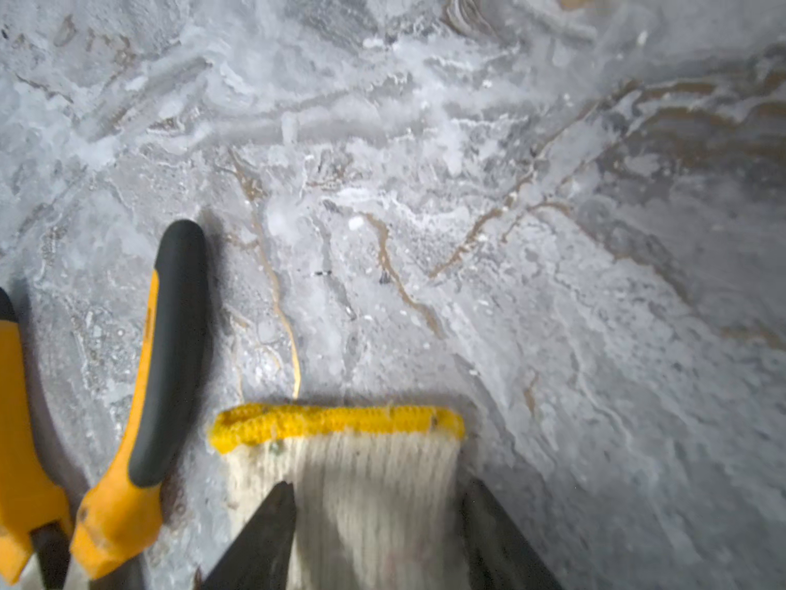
Which way should I jog the tool to line it up with the yellow cuff at (337, 419), left or right? Left
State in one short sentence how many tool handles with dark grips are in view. Two tool handles with dark grips are in view.
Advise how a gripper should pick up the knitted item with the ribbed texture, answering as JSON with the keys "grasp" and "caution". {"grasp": "Pinch a fold of the knitted fabric between the fingers and lift slowly", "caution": "The fabric is soft and may stretch or slip, so make sure it is held securely before moving"}
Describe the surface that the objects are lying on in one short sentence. The objects lie on a grey, marble-patterned surface with white patches and brown veins.
